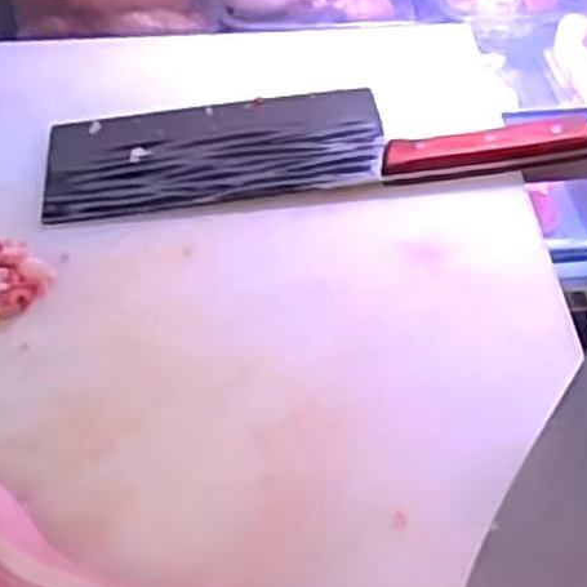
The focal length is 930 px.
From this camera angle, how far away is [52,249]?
1.798ft

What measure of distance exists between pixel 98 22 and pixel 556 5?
57.4cm

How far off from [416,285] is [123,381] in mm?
161

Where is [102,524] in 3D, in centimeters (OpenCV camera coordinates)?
(-8.3, 10.2, 41.6)

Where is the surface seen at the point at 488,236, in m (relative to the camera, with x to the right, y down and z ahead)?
(0.112, -0.033, 0.534)

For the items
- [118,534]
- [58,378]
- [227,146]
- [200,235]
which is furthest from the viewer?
[227,146]

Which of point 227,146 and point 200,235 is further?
point 227,146

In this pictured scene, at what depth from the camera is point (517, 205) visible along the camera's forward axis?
0.56 m

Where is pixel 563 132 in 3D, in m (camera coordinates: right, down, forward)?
(0.166, -0.099, 0.570)

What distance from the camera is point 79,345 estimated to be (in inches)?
19.32

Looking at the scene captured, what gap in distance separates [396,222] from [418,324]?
0.08 m

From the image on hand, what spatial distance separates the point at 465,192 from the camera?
565 mm

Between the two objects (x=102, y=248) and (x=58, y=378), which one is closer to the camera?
(x=58, y=378)

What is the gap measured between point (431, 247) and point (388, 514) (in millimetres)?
178

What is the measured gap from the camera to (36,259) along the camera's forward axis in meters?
0.52

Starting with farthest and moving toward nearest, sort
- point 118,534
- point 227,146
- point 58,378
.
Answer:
point 227,146 → point 58,378 → point 118,534

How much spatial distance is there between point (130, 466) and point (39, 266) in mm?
139

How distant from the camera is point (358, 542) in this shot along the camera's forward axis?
15.74 inches

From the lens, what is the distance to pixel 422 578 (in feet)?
1.26

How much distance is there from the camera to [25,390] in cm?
47.3

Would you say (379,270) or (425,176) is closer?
(379,270)

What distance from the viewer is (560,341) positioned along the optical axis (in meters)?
0.47

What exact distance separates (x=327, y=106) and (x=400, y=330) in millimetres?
204
